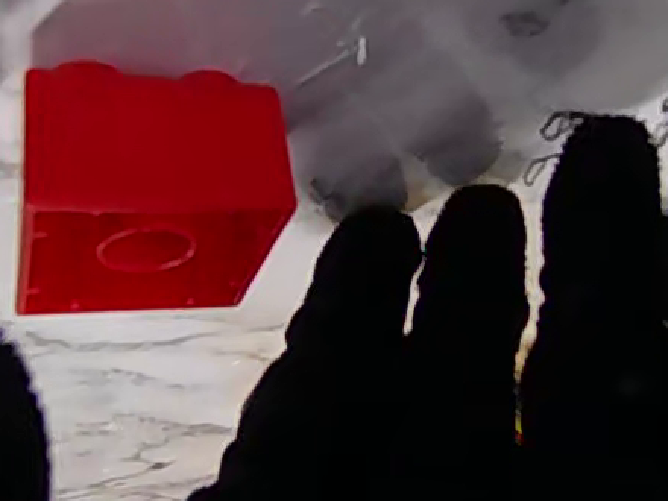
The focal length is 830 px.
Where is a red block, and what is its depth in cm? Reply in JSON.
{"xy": [154, 154], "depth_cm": 10.2}
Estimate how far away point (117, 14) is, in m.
0.101
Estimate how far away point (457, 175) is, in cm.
15.4
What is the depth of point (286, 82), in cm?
12.0
